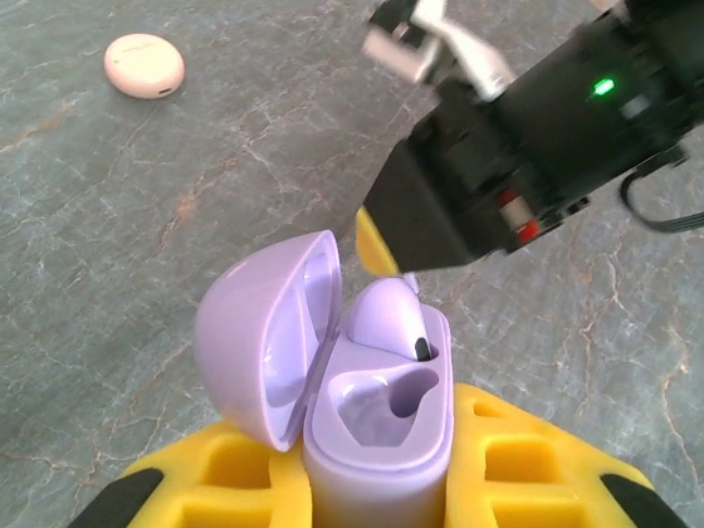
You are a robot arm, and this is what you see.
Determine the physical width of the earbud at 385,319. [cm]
1.2 centimetres
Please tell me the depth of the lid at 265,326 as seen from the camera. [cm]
6.1 centimetres
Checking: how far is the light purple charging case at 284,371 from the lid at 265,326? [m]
0.011 metres
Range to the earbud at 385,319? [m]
0.080 metres
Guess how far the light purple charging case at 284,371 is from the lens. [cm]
6.9 centimetres
